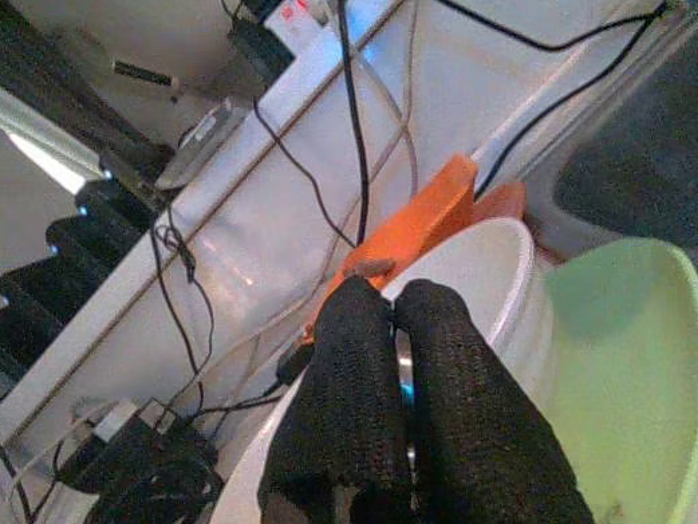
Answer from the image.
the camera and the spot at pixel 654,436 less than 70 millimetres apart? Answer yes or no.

No

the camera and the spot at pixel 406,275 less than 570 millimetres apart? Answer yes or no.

Yes

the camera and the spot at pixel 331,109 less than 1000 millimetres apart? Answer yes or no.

Yes

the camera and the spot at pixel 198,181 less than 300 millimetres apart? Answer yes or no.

No

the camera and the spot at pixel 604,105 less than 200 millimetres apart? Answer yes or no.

No

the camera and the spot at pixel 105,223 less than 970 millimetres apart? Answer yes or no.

Yes

